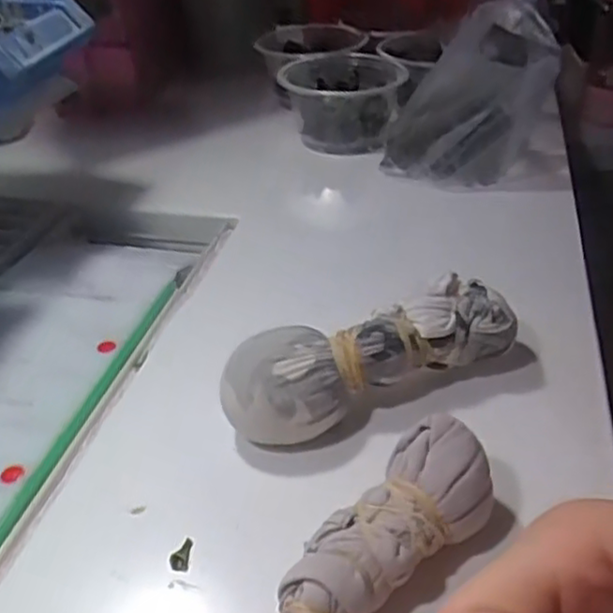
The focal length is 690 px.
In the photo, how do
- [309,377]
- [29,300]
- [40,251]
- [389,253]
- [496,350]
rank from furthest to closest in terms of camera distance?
[389,253], [40,251], [29,300], [496,350], [309,377]

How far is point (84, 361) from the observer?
1.269 ft

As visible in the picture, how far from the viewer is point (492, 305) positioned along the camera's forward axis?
1.167 feet

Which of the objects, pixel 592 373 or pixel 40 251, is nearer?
pixel 592 373

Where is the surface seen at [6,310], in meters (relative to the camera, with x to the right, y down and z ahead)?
(-0.187, 0.003, 0.429)

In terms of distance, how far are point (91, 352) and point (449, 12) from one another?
601 millimetres

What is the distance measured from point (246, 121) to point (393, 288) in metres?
0.226

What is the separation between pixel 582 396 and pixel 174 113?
1.708 feet

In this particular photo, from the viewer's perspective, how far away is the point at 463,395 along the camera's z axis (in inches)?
14.33

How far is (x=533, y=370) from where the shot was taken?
0.378 metres

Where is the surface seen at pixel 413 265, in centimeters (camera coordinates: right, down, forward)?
(10.3, -3.9, 65.9)

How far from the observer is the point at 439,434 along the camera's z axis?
11.17 inches

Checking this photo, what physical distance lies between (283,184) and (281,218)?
3.2cm

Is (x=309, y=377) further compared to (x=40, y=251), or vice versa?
(x=40, y=251)

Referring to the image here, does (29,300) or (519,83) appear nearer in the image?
(29,300)

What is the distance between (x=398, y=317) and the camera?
0.349 m

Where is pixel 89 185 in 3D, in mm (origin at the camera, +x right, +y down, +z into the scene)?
(-183, -102, 582)

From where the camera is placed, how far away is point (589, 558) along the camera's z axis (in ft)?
0.468

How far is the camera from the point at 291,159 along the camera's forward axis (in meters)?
0.636

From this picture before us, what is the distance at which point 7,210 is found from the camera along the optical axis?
1.789ft

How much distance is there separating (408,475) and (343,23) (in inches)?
23.21

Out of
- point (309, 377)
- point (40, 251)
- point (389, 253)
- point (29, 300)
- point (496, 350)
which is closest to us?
point (309, 377)

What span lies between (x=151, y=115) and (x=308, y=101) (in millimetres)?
208
